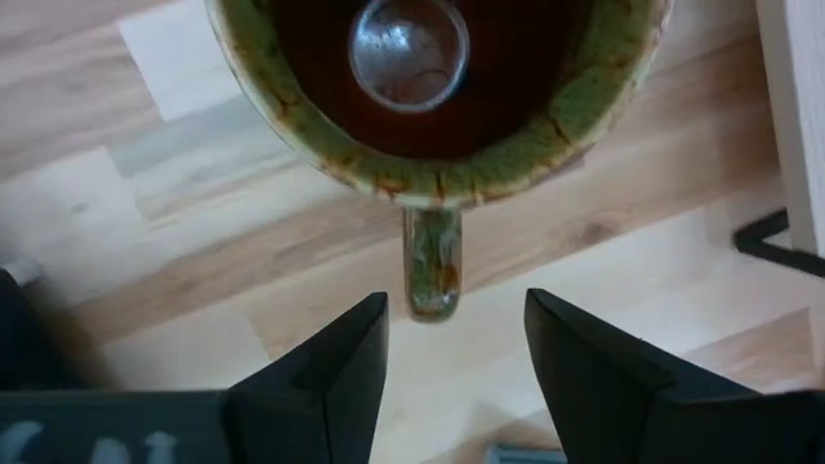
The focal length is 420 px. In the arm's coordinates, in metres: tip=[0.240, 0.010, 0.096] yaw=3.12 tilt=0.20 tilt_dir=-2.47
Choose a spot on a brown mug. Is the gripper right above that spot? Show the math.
Brown mug: pixel (433, 264)
Going straight down, the gripper lands at: (444, 292)
Offset right in the picture ≈ -0.003 m
Offset up in the picture ≈ 0.009 m
Picture right, in the arm's axes = (cos(yaw), sin(yaw)) = (cos(3.12), sin(3.12)) = (-1.000, 0.022)
Picture up, in the arm's axes = (-sin(yaw), cos(yaw)) = (-0.022, -1.000)
Move = offset right × picture right + offset up × picture up = -0.003 × (-1.000, 0.022) + 0.009 × (-0.022, -1.000) = (0.003, -0.009) m
Goal = tip + move = (0.240, 0.010) + (0.003, -0.009) = (0.243, 0.001) m
Distance to move = √(0.003² + (-0.009)²) = 0.009 m
Lined up (within 0.02 m)? 0.009 < 0.02, so yes
